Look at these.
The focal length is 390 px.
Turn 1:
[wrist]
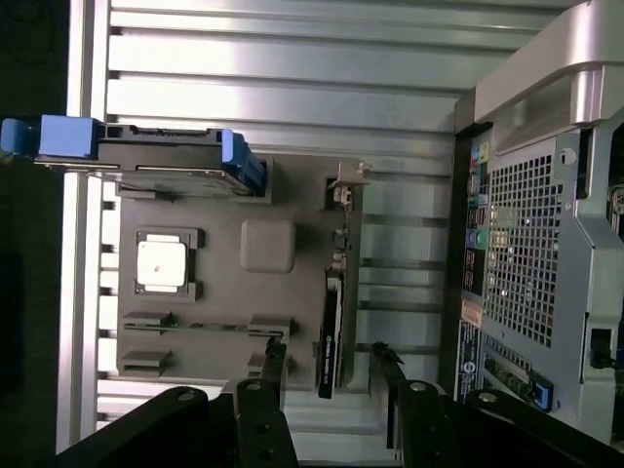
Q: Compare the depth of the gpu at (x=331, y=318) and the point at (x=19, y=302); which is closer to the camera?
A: The gpu at (x=331, y=318).
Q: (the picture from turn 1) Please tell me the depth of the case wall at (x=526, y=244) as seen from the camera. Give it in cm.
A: 24.6 centimeters.
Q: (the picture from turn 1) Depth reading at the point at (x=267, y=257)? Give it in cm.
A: 20.7 centimeters.
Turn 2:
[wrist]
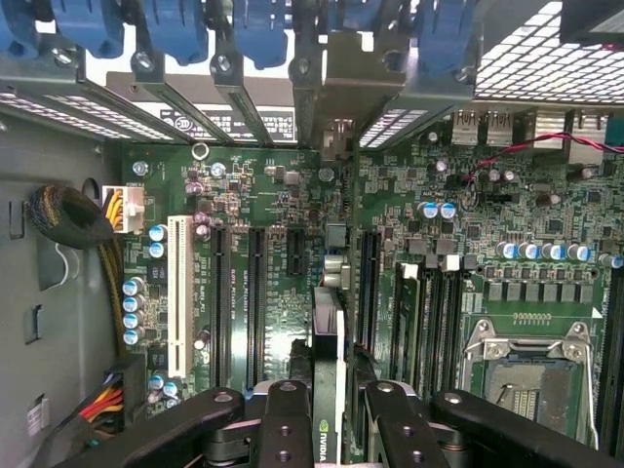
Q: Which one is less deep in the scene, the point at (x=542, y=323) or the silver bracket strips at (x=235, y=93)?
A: The silver bracket strips at (x=235, y=93).
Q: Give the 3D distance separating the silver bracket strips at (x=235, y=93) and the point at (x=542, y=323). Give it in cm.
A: 20.9 centimeters.
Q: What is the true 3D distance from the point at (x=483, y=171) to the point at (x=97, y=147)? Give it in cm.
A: 20.3 centimeters.
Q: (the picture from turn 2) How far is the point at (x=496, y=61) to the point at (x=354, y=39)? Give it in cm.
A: 5.9 centimeters.
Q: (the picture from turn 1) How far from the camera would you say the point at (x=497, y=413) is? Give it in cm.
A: 9.1 centimeters.
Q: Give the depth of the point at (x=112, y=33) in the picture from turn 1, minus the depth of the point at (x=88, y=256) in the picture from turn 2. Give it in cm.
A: 16.2 centimeters.
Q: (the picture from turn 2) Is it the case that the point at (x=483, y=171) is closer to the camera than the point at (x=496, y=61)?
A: No.
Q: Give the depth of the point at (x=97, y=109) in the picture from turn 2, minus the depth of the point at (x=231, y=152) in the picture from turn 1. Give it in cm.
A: -5.8 centimeters.
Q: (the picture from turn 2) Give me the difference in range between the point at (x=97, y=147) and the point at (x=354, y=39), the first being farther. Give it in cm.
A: 9.6 centimeters.
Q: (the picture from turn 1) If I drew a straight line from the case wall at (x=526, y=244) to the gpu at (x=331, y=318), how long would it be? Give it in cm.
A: 13.8 centimeters.
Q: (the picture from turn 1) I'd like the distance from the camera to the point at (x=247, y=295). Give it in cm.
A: 34.9 centimeters.
